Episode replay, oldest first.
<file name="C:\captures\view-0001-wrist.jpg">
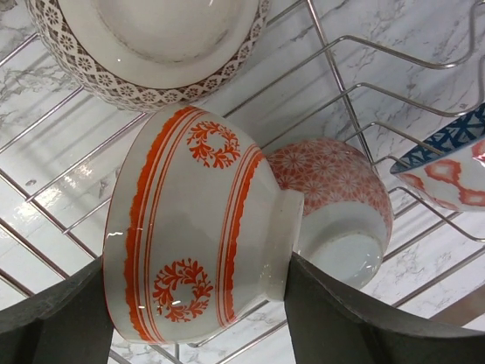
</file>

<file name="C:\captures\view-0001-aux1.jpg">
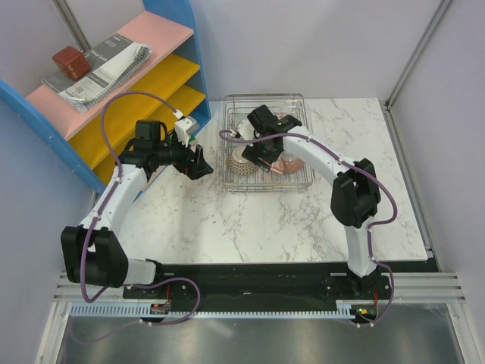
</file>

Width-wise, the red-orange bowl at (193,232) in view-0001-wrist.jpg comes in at 6.6 centimetres.
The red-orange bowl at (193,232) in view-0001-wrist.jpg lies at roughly 11.3 centimetres from the camera.
